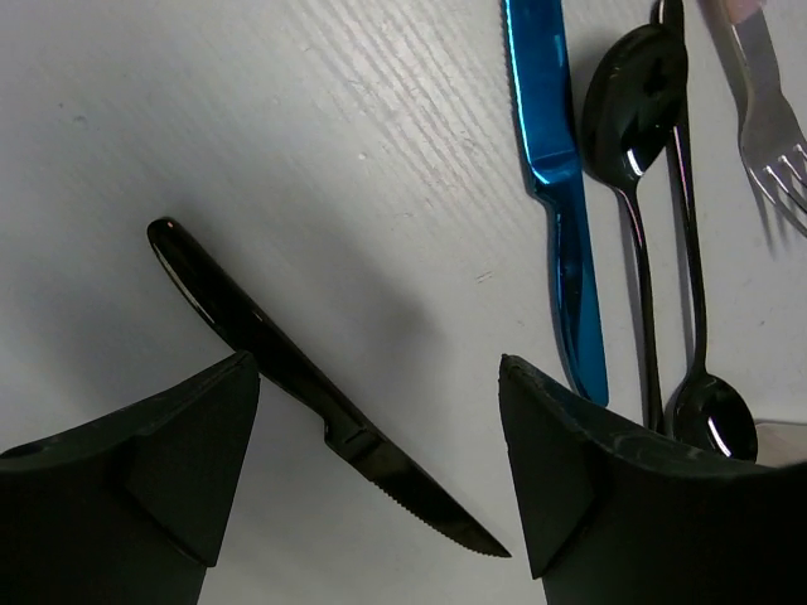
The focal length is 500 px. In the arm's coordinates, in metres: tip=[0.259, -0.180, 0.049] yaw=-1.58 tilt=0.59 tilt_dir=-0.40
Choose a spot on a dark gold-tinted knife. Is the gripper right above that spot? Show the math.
Dark gold-tinted knife: pixel (208, 289)
Going straight down, the gripper lands at: (355, 317)
Gap right in the picture ≈ -0.050 m
Gap up in the picture ≈ 0.016 m
Picture right, in the arm's axes = (cos(yaw), sin(yaw)) = (cos(-1.58), sin(-1.58)) = (-0.009, -1.000)
Picture up, in the arm's axes = (-sin(yaw), cos(yaw)) = (1.000, -0.009)
Move = gap right × picture right + gap up × picture up = -0.050 × (-0.009, -1.000) + 0.016 × (1.000, -0.009) = (0.016, 0.050) m
Goal = tip + move = (0.259, -0.180) + (0.016, 0.050) = (0.275, -0.130) m
Length of the move = √(0.016² + 0.050²) = 0.052 m
Lined up (within 0.02 m)? 0.052 ≥ 0.02, so no
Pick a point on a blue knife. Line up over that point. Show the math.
Blue knife: pixel (536, 37)
Going straight down, the gripper lands at: (355, 317)
Gap right in the picture ≈ 0.062 m
Gap up in the picture ≈ 0.096 m
Picture right, in the arm's axes = (cos(yaw), sin(yaw)) = (cos(-1.58), sin(-1.58)) = (-0.009, -1.000)
Picture up, in the arm's axes = (-sin(yaw), cos(yaw)) = (1.000, -0.009)
Move = gap right × picture right + gap up × picture up = 0.062 × (-0.009, -1.000) + 0.096 × (1.000, -0.009) = (0.095, -0.063) m
Goal = tip + move = (0.259, -0.180) + (0.095, -0.063) = (0.354, -0.243) m
Length of the move = √(0.095² + (-0.063)²) = 0.114 m
Lined up already (within 0.02 m)? 0.114 ≥ 0.02, so no
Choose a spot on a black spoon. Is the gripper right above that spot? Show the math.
Black spoon: pixel (637, 93)
Going straight down, the gripper lands at: (355, 317)
Gap right in the picture ≈ 0.090 m
Gap up in the picture ≈ 0.078 m
Picture right, in the arm's axes = (cos(yaw), sin(yaw)) = (cos(-1.58), sin(-1.58)) = (-0.009, -1.000)
Picture up, in the arm's axes = (-sin(yaw), cos(yaw)) = (1.000, -0.009)
Move = gap right × picture right + gap up × picture up = 0.090 × (-0.009, -1.000) + 0.078 × (1.000, -0.009) = (0.077, -0.091) m
Goal = tip + move = (0.259, -0.180) + (0.077, -0.091) = (0.336, -0.271) m
Length of the move = √(0.077² + (-0.091)²) = 0.119 m
Lined up (within 0.02 m)? 0.119 ≥ 0.02, so no
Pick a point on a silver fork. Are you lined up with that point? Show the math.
Silver fork: pixel (772, 139)
Going straight down, the gripper lands at: (355, 317)
Gap right in the picture ≈ 0.165 m
Gap up in the picture ≈ 0.063 m
Picture right, in the arm's axes = (cos(yaw), sin(yaw)) = (cos(-1.58), sin(-1.58)) = (-0.009, -1.000)
Picture up, in the arm's axes = (-sin(yaw), cos(yaw)) = (1.000, -0.009)
Move = gap right × picture right + gap up × picture up = 0.165 × (-0.009, -1.000) + 0.063 × (1.000, -0.009) = (0.062, -0.166) m
Goal = tip + move = (0.259, -0.180) + (0.062, -0.166) = (0.321, -0.346) m
Length of the move = √(0.062² + (-0.166)²) = 0.177 m
Lined up (within 0.02 m)? 0.177 ≥ 0.02, so no
